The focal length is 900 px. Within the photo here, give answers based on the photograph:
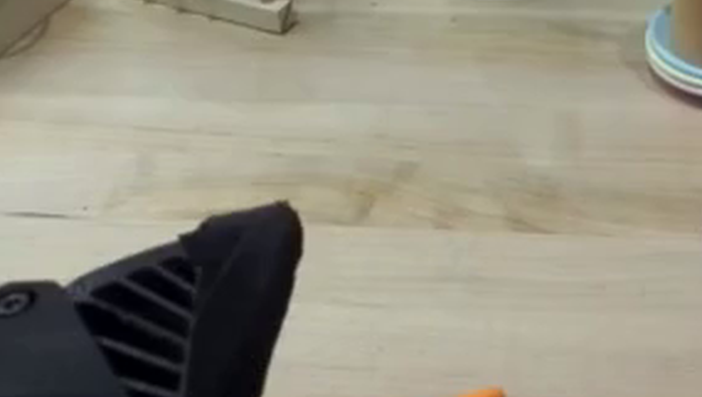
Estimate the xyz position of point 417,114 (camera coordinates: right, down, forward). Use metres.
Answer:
(0.035, -0.043, 0.465)

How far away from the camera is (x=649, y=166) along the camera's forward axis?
41.4cm

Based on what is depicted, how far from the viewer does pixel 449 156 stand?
1.435ft

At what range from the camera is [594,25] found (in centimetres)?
50.9

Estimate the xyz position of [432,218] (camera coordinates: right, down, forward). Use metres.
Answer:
(0.037, 0.009, 0.407)

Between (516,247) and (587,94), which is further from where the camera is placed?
(587,94)

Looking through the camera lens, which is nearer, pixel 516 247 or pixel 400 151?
pixel 516 247

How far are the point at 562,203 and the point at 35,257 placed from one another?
232mm

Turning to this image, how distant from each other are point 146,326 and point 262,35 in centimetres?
40.2

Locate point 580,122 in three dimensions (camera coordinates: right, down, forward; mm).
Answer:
(116, -39, 445)

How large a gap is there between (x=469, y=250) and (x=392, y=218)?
4.0 centimetres

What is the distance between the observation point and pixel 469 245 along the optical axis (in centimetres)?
39.2

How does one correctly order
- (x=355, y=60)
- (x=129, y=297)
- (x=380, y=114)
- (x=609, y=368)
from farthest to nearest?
(x=355, y=60) > (x=380, y=114) > (x=609, y=368) > (x=129, y=297)

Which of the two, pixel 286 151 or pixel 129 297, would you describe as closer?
pixel 129 297

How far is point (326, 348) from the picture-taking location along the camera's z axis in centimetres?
36.1

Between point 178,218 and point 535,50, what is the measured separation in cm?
21.4

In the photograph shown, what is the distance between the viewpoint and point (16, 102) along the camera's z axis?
1.676 ft

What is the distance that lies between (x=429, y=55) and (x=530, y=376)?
223 millimetres

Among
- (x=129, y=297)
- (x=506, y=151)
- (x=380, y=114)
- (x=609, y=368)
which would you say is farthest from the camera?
(x=380, y=114)

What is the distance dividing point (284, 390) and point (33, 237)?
15.0 centimetres

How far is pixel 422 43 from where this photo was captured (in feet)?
1.687

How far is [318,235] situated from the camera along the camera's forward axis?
0.408 m

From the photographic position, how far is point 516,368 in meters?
0.342
